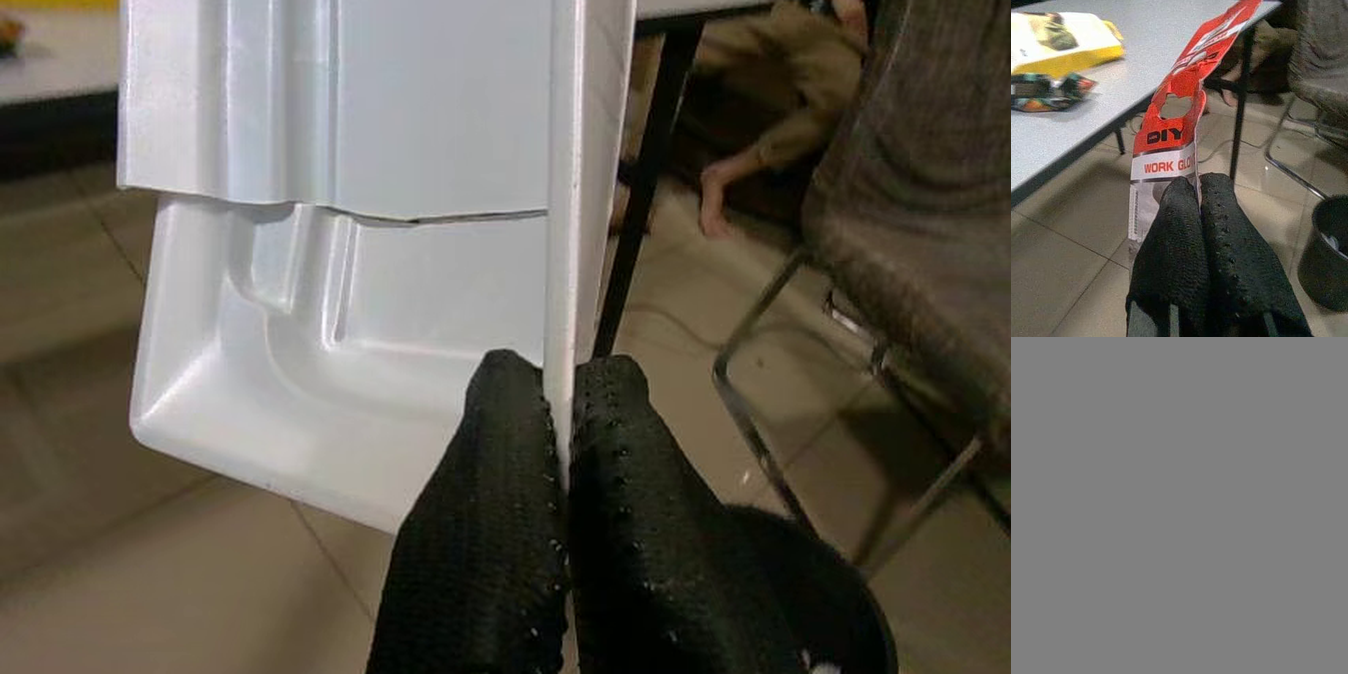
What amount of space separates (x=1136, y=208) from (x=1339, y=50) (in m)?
1.211

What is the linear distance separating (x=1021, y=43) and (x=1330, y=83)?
38.36 inches

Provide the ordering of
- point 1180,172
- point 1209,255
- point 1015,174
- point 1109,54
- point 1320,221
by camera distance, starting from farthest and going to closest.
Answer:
point 1320,221, point 1109,54, point 1015,174, point 1180,172, point 1209,255

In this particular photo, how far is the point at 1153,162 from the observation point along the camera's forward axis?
11.7 centimetres

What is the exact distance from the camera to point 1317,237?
2.537ft

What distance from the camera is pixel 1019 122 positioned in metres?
0.313

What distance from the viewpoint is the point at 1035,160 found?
264 mm

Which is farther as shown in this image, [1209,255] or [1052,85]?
[1052,85]

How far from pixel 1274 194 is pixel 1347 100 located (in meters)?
0.438

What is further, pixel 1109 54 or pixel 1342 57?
pixel 1342 57

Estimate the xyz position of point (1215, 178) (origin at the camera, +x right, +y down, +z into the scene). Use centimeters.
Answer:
(1.3, 0.4, 9.9)

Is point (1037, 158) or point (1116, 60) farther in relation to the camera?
point (1116, 60)

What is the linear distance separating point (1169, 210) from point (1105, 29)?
0.461 m

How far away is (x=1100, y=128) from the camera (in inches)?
12.10

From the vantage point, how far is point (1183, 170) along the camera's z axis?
105 millimetres

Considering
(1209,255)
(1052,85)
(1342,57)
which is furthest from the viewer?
(1342,57)

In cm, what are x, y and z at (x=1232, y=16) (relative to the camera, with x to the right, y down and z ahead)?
(2.4, -6.9, 12.9)

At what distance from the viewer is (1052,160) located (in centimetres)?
26.5

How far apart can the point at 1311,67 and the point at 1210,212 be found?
3.676 feet

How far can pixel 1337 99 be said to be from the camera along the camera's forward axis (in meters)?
0.930

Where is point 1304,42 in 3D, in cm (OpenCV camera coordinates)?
(42.3, -42.5, 96.3)

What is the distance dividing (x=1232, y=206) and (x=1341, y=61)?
124.7cm

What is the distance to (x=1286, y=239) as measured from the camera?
1009mm
